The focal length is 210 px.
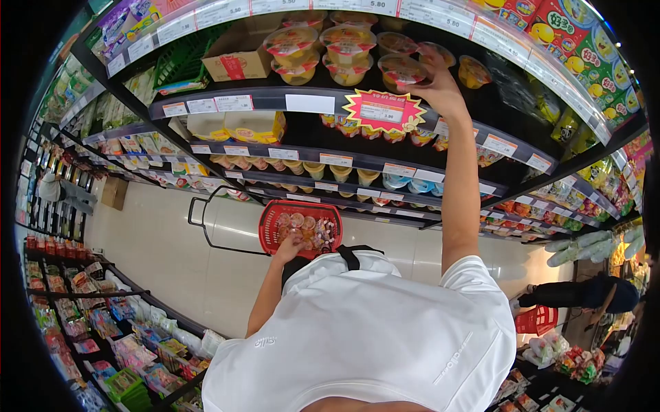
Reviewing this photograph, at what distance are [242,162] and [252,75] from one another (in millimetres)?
474

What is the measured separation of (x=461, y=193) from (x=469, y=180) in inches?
1.05

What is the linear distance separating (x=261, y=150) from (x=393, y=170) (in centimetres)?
40.4

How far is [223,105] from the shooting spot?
1.206 ft

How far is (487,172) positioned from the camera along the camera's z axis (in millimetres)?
562

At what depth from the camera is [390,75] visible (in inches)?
11.62

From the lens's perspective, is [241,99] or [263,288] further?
[263,288]

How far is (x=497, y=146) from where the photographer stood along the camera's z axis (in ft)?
1.16

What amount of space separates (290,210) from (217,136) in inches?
28.86

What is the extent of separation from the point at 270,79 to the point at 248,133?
0.618 feet

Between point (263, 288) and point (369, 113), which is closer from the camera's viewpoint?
point (369, 113)

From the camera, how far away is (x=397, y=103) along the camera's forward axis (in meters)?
0.34

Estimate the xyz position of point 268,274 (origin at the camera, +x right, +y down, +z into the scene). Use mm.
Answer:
(-193, 190, 550)

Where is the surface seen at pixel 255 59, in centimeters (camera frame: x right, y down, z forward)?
(-15.7, -28.3, 31.0)

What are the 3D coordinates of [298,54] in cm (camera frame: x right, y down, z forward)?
(-6.5, -25.5, 28.0)

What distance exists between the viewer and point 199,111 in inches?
14.91

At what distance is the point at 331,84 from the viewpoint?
0.36 metres

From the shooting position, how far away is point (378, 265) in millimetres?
495

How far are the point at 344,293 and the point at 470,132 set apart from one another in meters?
0.35

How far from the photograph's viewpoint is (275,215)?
1.27m
